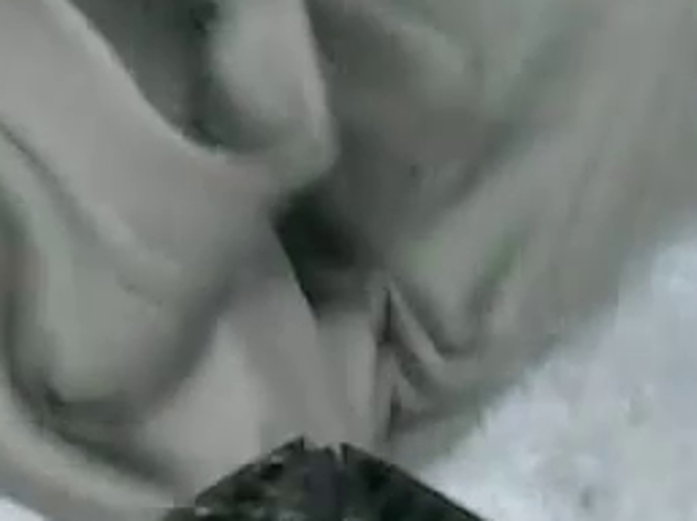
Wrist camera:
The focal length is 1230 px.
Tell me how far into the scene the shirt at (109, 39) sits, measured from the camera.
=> Close to 165 millimetres.
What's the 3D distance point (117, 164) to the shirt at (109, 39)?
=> I'd say 17 millimetres.
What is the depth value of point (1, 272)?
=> The camera is 164 millimetres from point (1, 272).
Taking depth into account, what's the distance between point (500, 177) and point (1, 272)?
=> 69 millimetres or so.
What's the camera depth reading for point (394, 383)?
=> 178 millimetres or so.
